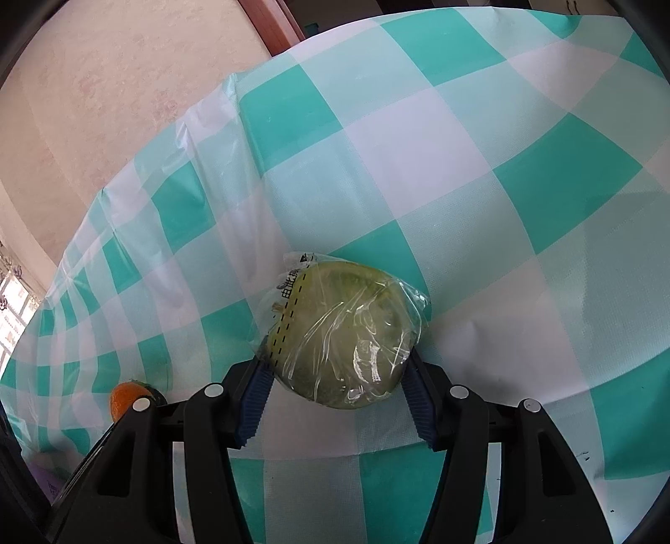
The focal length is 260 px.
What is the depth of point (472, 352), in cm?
9.3
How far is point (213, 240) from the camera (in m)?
0.17
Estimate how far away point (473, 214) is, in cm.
10.9
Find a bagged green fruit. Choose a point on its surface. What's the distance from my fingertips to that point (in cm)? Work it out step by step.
Where the fingertips would meet: pixel (338, 348), depth ≈ 12.9 cm
Bagged green fruit: pixel (344, 334), depth ≈ 9.7 cm
Ahead = object depth − fingertip depth = 9.7 − 12.9 = -3.2 cm
Right of the fingertips ≈ 0.2 cm
Down from the fingertips ≈ -1.5 cm
Distance = √(ahead² + right² + down²) = √((-3.2)² + 0.2² + (-1.5)²) = 3.5 cm
